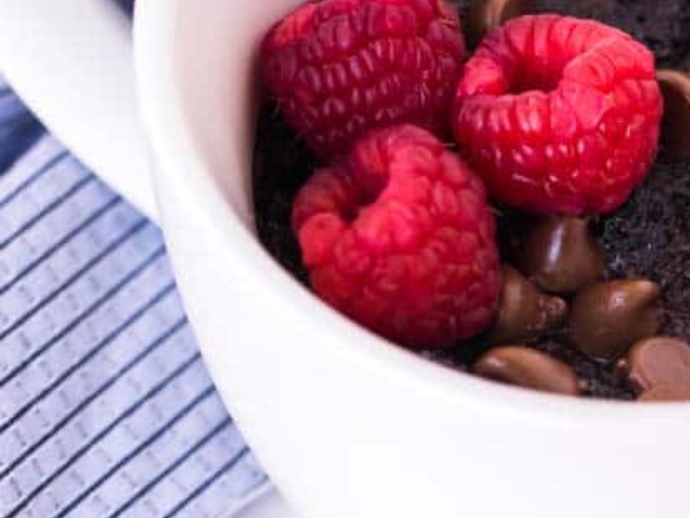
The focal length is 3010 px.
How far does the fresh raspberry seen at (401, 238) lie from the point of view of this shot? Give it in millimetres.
Roughly 300 millimetres.
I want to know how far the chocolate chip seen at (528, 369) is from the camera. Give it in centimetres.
Roughly 30 centimetres.
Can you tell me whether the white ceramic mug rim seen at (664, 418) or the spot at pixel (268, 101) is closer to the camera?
The white ceramic mug rim seen at (664, 418).
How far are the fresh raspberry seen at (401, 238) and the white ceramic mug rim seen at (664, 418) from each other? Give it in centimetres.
Roughly 4 centimetres.
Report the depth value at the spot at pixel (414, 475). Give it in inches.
Roughly 11 inches.
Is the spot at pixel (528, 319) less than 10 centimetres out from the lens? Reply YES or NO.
NO.
